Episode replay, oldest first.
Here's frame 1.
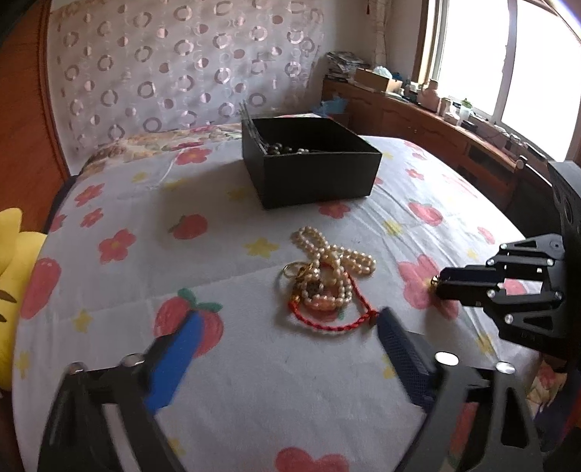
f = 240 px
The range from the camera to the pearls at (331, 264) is 172 millimetres.
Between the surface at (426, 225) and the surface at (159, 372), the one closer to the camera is the surface at (159, 372).
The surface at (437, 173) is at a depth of 349 millimetres.
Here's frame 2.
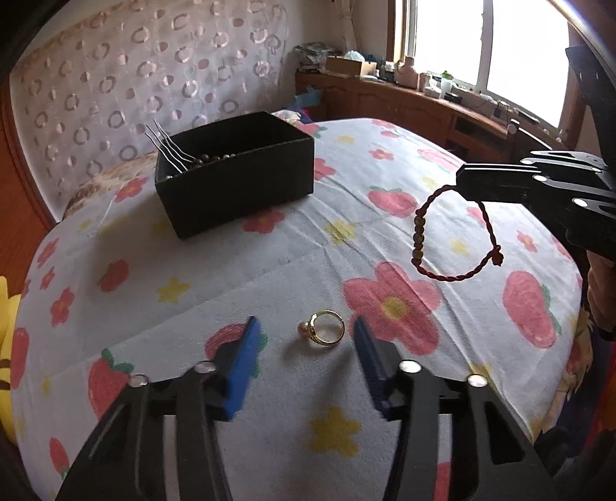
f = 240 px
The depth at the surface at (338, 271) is 154 millimetres.
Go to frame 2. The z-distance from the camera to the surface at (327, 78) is 1409 millimetres.
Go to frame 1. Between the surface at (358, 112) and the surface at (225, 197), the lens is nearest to the surface at (225, 197).
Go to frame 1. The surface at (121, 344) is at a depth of 115 millimetres.
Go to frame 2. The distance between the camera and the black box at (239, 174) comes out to 160 millimetres.
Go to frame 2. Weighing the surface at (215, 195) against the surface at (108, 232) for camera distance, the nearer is the surface at (215, 195).
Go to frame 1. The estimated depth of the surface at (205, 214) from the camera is 215 millimetres.
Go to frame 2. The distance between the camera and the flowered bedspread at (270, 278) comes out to 151 millimetres.
